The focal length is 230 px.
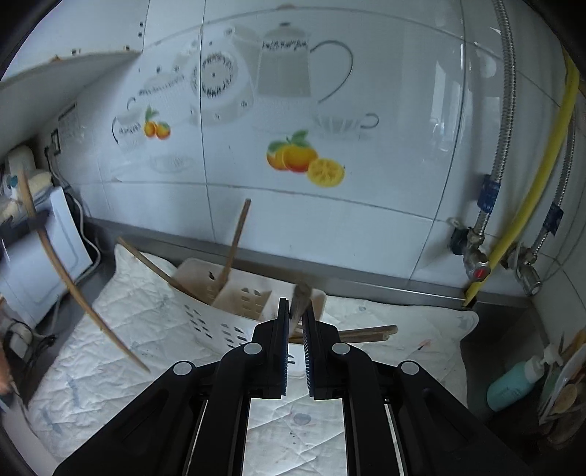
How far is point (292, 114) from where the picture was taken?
230 millimetres

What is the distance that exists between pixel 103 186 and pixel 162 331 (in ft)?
1.20

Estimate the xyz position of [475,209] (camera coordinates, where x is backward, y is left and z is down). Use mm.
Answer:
(-226, -248, -53)

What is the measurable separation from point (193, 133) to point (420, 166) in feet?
1.00

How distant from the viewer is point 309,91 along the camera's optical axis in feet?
0.69

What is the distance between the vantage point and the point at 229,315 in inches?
9.04

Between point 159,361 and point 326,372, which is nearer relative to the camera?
point 326,372

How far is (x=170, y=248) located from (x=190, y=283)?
141mm

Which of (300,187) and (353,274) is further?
(353,274)

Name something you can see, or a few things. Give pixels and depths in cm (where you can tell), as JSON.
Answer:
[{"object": "white holder", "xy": [234, 311]}, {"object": "glossy white wall tiles", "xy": [330, 226], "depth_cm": 30.7}]

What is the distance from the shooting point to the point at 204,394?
62 millimetres

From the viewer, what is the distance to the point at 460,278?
0.29 m

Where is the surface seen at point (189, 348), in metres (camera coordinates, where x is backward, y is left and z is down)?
(-0.325, 0.173, 0.167)

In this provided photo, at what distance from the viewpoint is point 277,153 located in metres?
0.26

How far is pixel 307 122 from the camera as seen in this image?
23.3 cm

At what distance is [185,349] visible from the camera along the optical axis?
0.32m

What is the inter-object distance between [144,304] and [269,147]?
0.39 meters

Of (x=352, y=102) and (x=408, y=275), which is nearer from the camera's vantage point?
(x=352, y=102)
